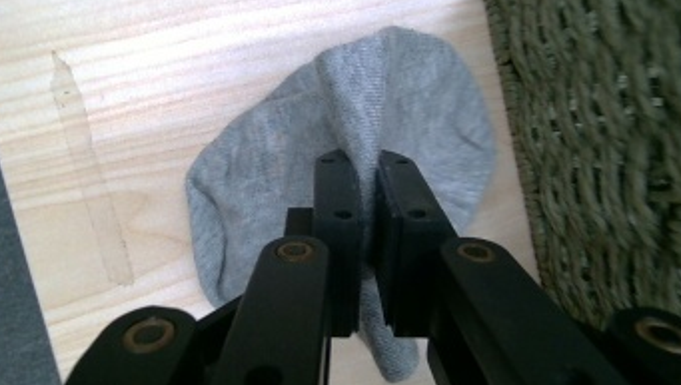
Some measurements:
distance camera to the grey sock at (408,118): 6 in
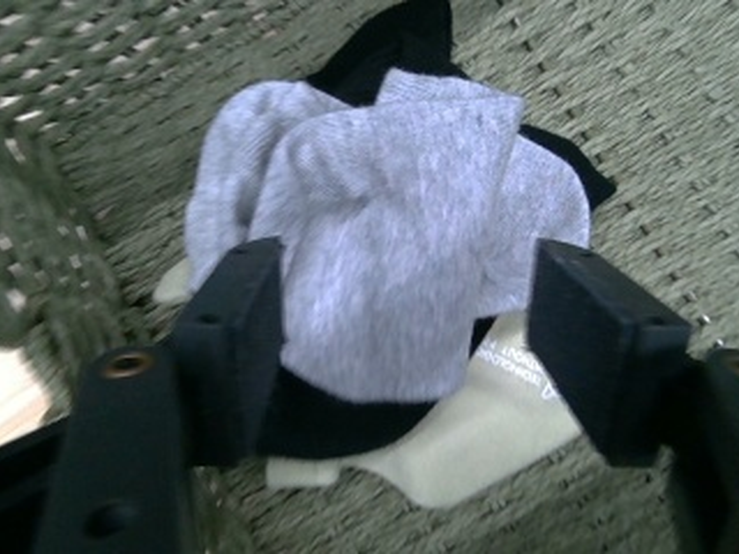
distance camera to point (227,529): 7 in
